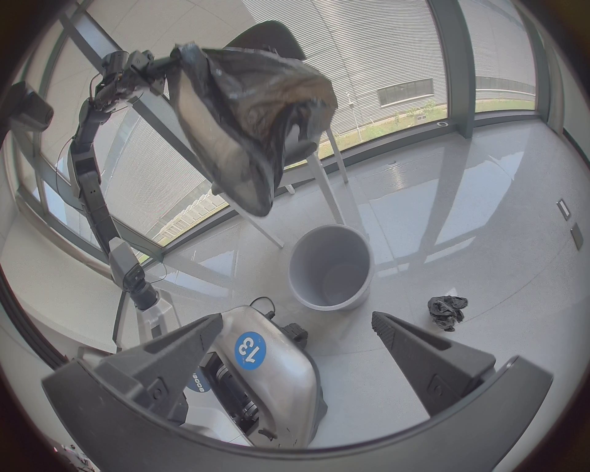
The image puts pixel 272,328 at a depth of 15.2 in.
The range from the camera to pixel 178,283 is 44.3 in.
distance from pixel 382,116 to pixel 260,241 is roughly 40.2 in
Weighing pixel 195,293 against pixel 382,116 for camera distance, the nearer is pixel 382,116.
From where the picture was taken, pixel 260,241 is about 35.4 in away.
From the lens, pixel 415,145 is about 28.2 in away.
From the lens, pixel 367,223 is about 25.8 in away.
